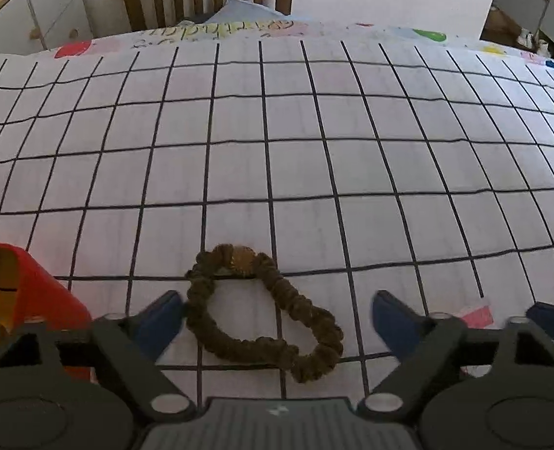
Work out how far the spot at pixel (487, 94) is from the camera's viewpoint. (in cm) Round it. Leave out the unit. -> 28
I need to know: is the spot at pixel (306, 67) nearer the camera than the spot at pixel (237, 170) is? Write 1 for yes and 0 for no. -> 0
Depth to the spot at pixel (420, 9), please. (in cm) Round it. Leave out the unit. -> 95
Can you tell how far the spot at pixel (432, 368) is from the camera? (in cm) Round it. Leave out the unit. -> 7
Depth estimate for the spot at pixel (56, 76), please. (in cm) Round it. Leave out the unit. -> 28
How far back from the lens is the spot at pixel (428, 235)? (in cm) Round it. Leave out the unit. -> 20
